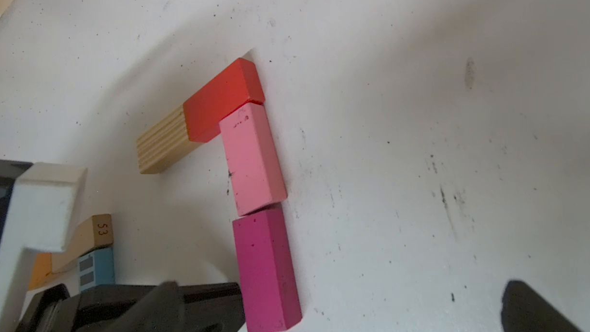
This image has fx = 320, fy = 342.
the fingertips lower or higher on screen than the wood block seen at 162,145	lower
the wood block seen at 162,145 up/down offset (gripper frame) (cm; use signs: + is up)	-3.9
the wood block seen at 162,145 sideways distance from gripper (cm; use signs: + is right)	-13.4
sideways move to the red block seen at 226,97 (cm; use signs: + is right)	-7.5
